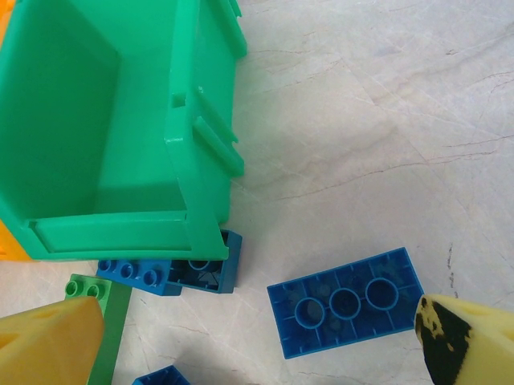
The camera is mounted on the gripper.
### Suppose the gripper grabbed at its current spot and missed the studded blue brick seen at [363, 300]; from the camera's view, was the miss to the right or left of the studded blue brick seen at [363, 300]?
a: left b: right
a

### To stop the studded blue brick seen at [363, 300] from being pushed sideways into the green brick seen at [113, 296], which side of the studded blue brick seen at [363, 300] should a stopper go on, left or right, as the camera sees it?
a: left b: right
a

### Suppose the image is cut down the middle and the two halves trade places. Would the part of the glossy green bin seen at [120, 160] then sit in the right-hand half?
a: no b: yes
b

